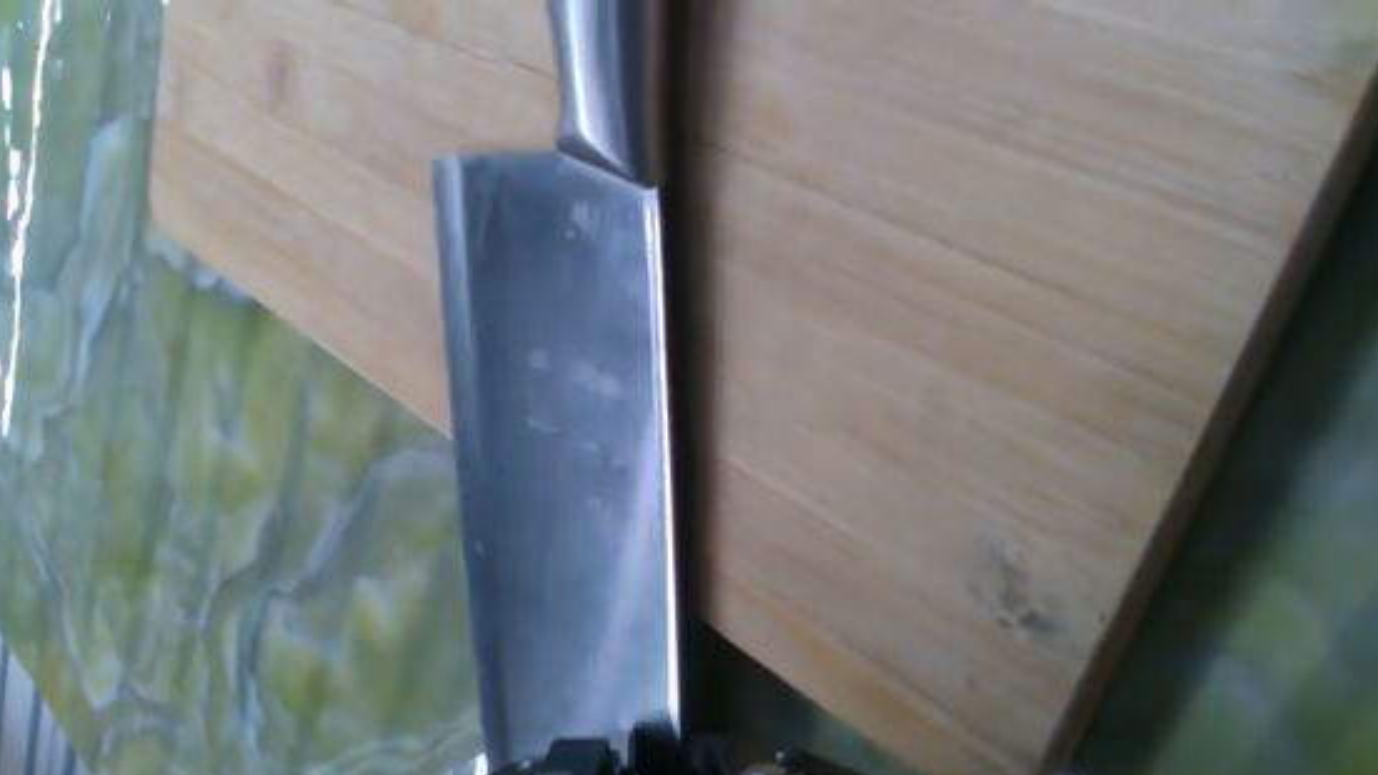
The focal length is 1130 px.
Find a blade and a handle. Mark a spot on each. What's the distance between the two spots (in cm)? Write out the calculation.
Blade: at (548, 223), depth ~ 22.6 cm
Handle: at (603, 103), depth ~ 21.6 cm
Gap across the image ~ 2.4 cm
Depth gap = 22.6 - 21.6 = 1.0 cm
Straight-line distance = sqrt(gap across the image**2 + depth gap**2) = sqrt(2.4**2 + 1.0**2) = 2.6 cm
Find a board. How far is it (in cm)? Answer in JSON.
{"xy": [1019, 188], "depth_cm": 19.1}
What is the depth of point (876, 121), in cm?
20.6
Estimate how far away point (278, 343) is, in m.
0.379
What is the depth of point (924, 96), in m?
0.199
